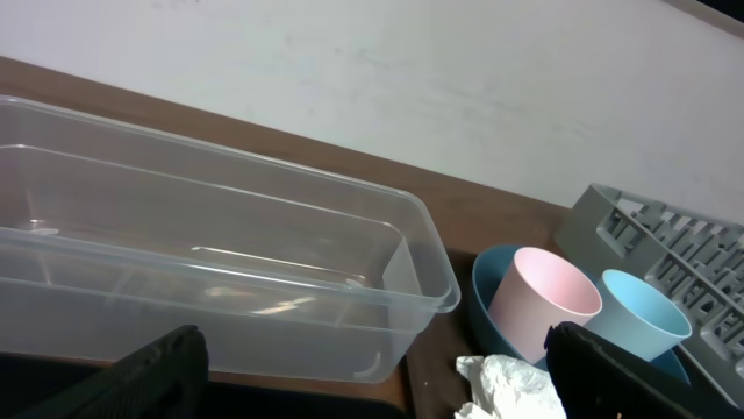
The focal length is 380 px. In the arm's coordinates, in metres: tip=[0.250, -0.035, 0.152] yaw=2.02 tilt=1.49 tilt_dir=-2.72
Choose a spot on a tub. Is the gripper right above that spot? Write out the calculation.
Tub: pixel (233, 199)
Where the gripper would land: below the picture
Offset right in the picture ≈ -0.082 m
Offset up in the picture ≈ 0.195 m
Picture right, in the arm's axes = (cos(yaw), sin(yaw)) = (cos(2.02), sin(2.02)) = (-0.434, 0.901)
Picture up, in the arm's axes = (-sin(yaw), cos(yaw)) = (-0.901, -0.434)
Move = offset right × picture right + offset up × picture up = -0.082 × (-0.434, 0.901) + 0.195 × (-0.901, -0.434) = (-0.140, -0.159) m
Target = tip + move = (0.250, -0.035) + (-0.140, -0.159) = (0.110, -0.194) m
Distance to move = √((-0.140)² + (-0.159)²) = 0.212 m
Lined up (within 0.02 m)? 0.212 ≥ 0.02, so no
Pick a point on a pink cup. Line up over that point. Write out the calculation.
Pink cup: pixel (542, 304)
Where the gripper would land: below the picture
Offset right in the picture ≈ 0.160 m
Offset up in the picture ≈ 0.139 m
Picture right, in the arm's axes = (cos(yaw), sin(yaw)) = (cos(2.02), sin(2.02)) = (-0.434, 0.901)
Picture up, in the arm's axes = (-sin(yaw), cos(yaw)) = (-0.901, -0.434)
Move = offset right × picture right + offset up × picture up = 0.160 × (-0.434, 0.901) + 0.139 × (-0.901, -0.434) = (-0.195, 0.084) m
Target = tip + move = (0.250, -0.035) + (-0.195, 0.084) = (0.055, 0.049) m
Distance to move = √((-0.195)² + 0.084²) = 0.212 m
Already lined up (within 0.02 m)? 0.212 ≥ 0.02, so no
